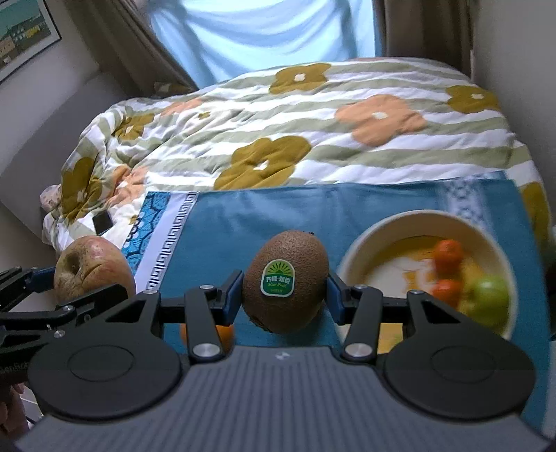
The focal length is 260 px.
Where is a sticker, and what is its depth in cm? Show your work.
Position in the image: (278, 273)
Opposite edges: (276, 296), (279, 259)
Size in the image = √((279 − 276)² + (296 − 259)²) = 37 px
Actual size ≈ 1.8 cm
Distance from the camera = focal length × actual size / size in the image = 260 × 1.8 / 37 = 12.6 cm
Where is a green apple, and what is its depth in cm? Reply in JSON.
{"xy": [489, 295], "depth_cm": 17.9}
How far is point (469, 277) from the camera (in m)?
0.237
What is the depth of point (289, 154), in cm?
76.2
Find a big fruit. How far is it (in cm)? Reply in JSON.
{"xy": [91, 264], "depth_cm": 13.2}
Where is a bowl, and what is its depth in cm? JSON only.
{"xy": [416, 223], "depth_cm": 28.2}
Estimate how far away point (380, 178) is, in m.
0.639
